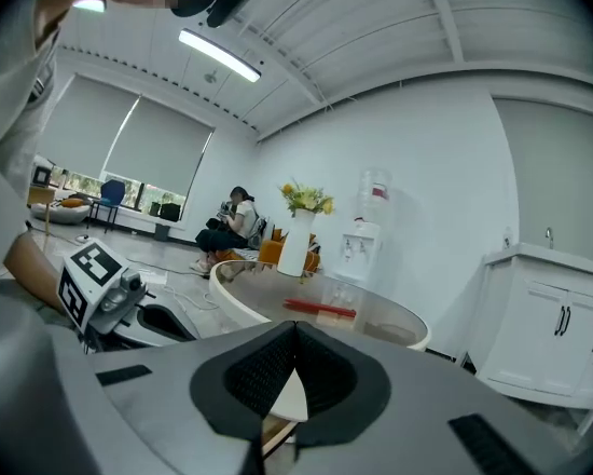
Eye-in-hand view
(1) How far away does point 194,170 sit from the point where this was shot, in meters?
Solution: 2.92 m
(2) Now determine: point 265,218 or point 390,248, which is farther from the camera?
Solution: point 265,218
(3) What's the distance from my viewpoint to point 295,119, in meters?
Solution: 2.54 m
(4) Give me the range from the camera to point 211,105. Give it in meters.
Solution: 2.64 m
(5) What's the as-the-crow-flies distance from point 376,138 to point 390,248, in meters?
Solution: 1.19 m
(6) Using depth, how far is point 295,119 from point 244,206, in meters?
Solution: 2.02 m
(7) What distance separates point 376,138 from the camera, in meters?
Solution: 1.50 m
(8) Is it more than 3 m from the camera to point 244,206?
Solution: no
